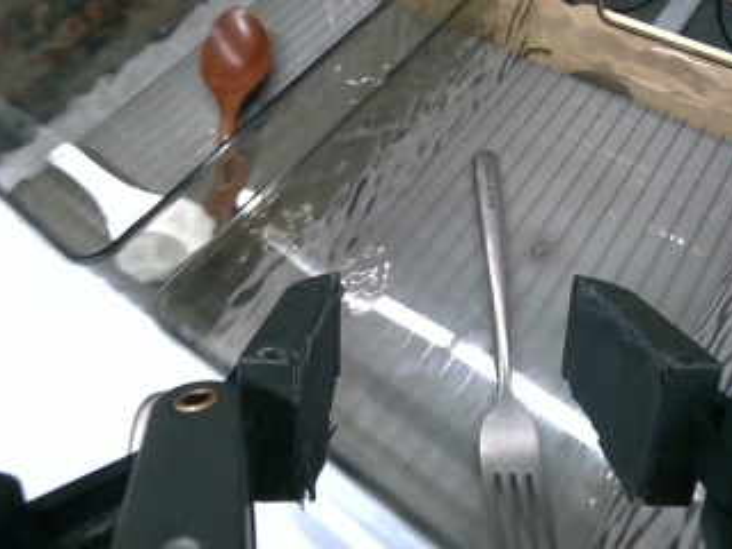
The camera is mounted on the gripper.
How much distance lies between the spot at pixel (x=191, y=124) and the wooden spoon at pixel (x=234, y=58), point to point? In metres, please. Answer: 0.046 metres.
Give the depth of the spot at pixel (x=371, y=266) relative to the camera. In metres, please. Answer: 0.236 metres.
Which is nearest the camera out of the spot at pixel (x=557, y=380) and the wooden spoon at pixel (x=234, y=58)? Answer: The spot at pixel (x=557, y=380).
